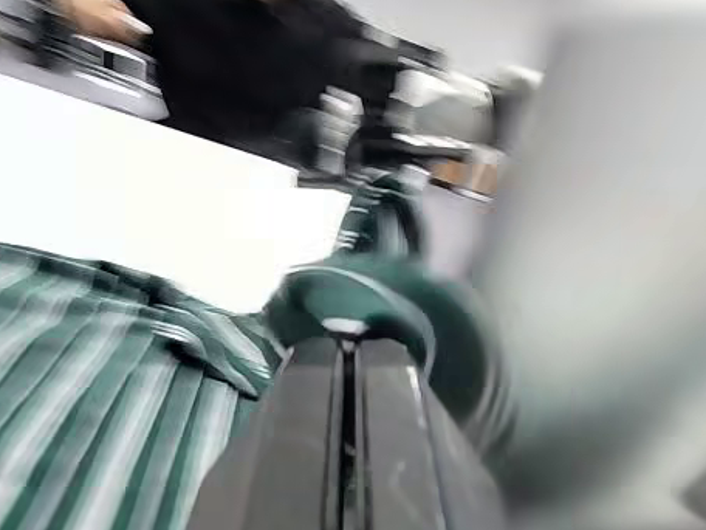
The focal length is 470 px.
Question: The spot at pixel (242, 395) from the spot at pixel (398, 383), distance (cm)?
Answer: Approx. 20.9 cm.

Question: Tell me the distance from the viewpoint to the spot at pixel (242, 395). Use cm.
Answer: Approx. 26.2 cm.

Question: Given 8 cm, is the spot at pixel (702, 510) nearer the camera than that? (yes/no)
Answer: No.

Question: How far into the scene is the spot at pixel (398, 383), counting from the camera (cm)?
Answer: Approx. 7.3 cm.

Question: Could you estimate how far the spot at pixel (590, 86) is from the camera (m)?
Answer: Approx. 0.134 m.

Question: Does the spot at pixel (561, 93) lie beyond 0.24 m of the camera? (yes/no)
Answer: No.

